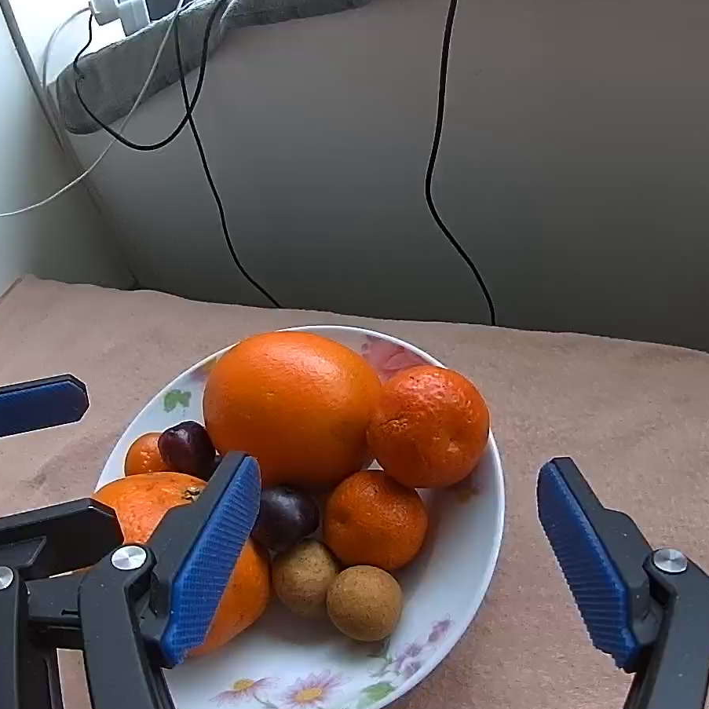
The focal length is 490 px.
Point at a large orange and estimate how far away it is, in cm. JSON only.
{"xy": [429, 424], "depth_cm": 14.7}
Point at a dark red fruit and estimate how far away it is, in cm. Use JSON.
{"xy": [184, 445], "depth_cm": 17.7}
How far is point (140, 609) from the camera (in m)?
0.06
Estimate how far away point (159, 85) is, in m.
0.36
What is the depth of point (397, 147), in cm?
34.1
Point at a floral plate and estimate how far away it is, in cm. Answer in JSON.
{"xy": [289, 676], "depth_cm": 13.1}
